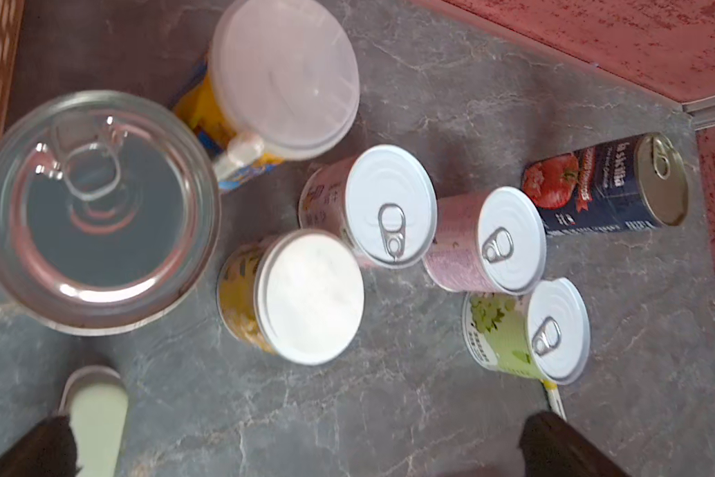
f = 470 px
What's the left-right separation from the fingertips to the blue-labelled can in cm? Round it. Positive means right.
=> -8
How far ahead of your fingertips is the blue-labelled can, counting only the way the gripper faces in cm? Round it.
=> 9
